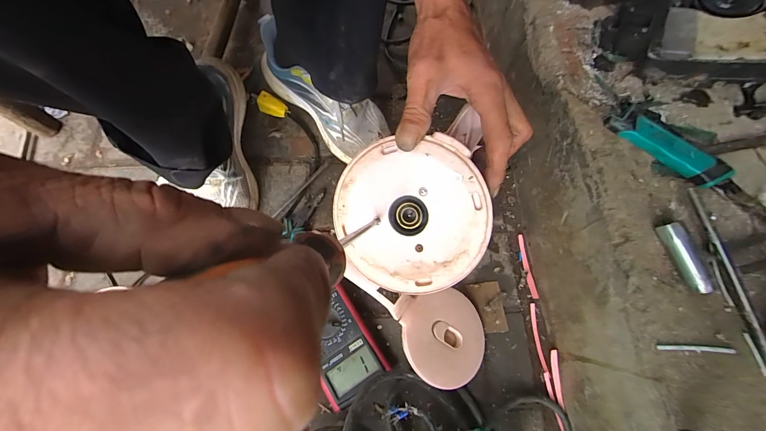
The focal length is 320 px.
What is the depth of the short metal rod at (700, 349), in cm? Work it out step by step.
Edges: (655, 346), (735, 350)
Real span ≈ 7.0 cm
Span in the image = √((735 - 655)² + (350 - 346)²) = 80 px
Depth = focal length × real span / span in the image = 320 × 7.0 / 80 = 28.0 cm
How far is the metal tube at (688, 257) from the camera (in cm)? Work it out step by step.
Edges: (667, 223), (705, 294)
Real span ≈ 7.6 cm
Span in the image = √((705 - 667)² + (294 - 223)²) = 81 px
Depth = focal length × real span / span in the image = 320 × 7.6 / 81 = 30.0 cm
